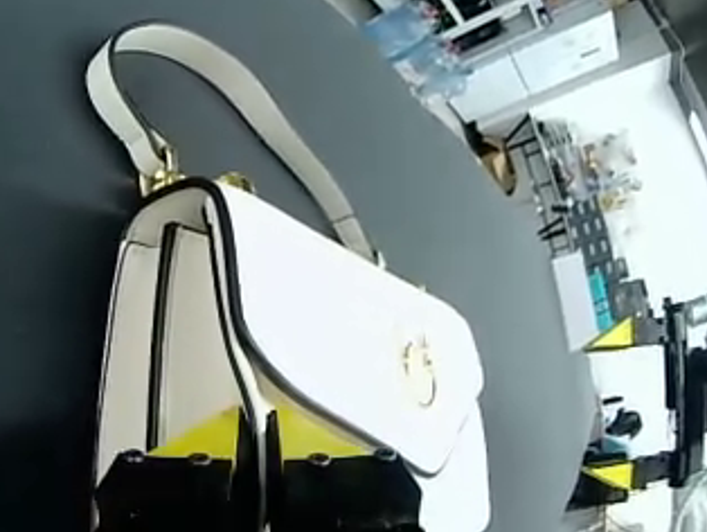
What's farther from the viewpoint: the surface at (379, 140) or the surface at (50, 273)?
The surface at (379, 140), it's more distant.
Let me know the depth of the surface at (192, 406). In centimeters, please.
That's 12.9 cm.
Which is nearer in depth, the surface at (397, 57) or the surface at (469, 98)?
It looks like the surface at (397, 57) is nearer.
